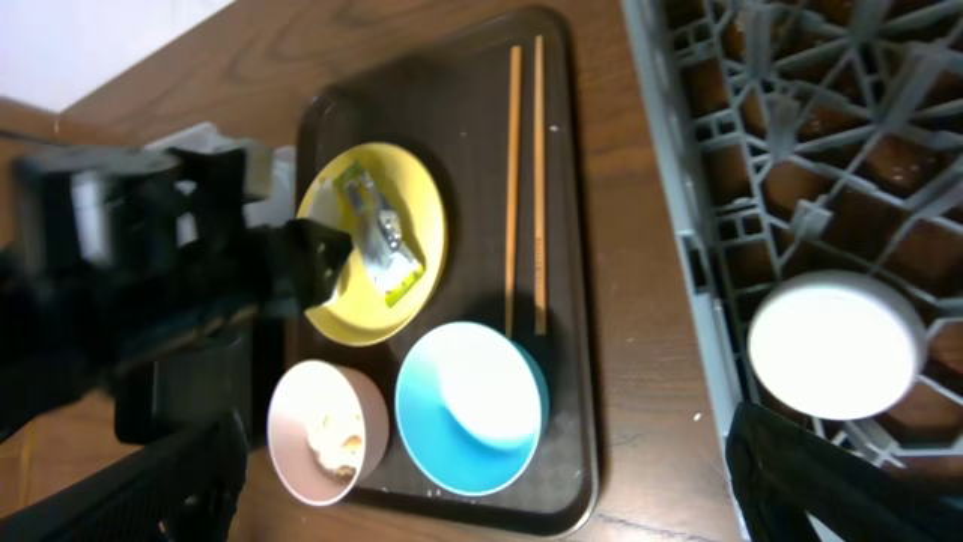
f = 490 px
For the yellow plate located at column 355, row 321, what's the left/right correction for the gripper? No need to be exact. left: 0.12 meters
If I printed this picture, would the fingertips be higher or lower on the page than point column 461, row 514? higher
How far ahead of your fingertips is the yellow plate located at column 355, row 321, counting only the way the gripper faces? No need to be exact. 0.33 meters
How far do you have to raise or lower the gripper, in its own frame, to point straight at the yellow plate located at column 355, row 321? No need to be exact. down: 0.17 meters
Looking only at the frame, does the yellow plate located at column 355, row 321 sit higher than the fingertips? yes
